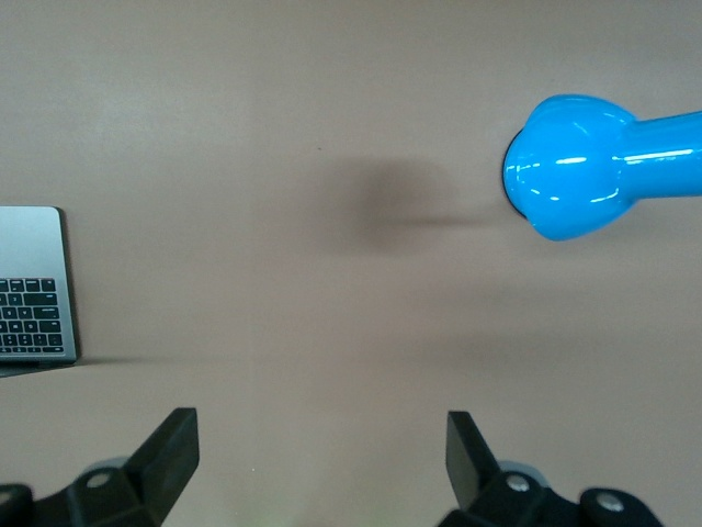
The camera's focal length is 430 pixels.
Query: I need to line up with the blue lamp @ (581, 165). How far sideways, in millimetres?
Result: right by 175 millimetres
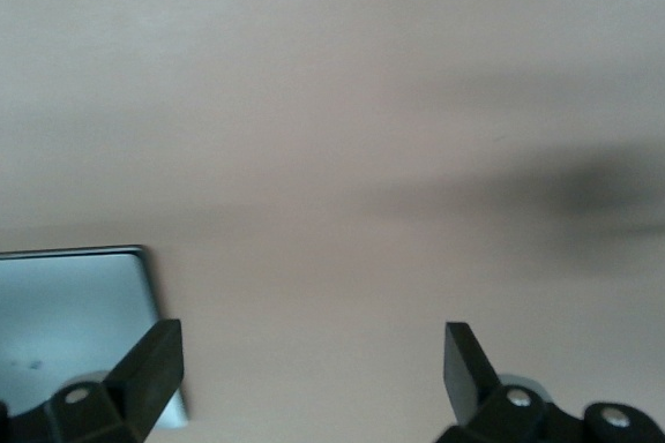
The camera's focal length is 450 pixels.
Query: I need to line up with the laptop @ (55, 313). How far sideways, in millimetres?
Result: left by 274 millimetres
